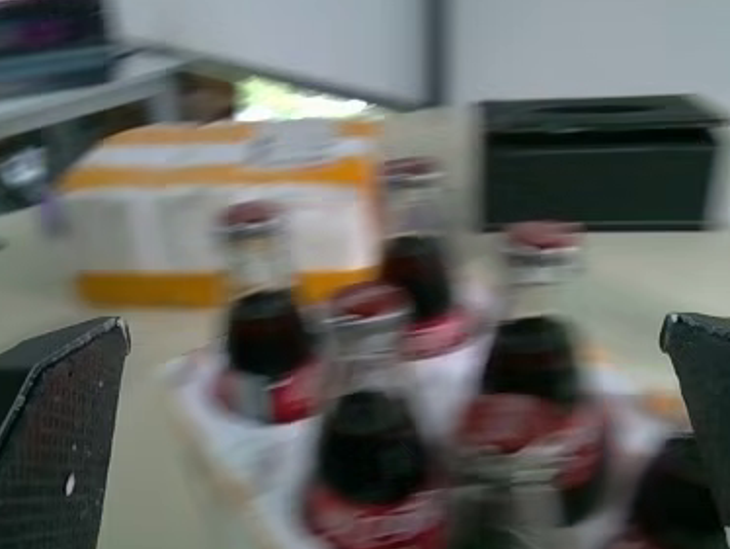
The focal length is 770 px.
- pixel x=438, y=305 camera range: 37.4 centimeters.
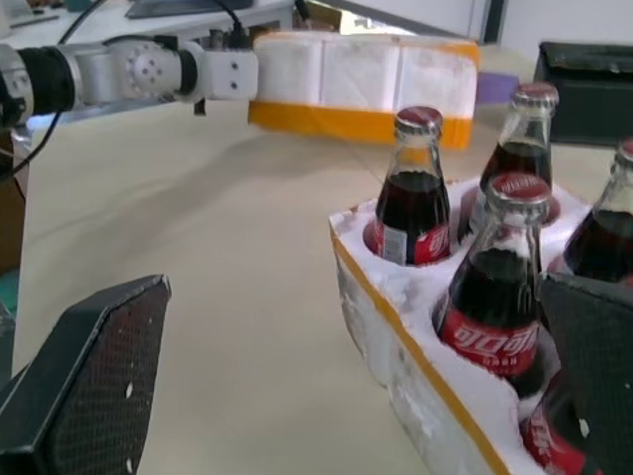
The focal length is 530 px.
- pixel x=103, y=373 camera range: 6.7 centimeters.
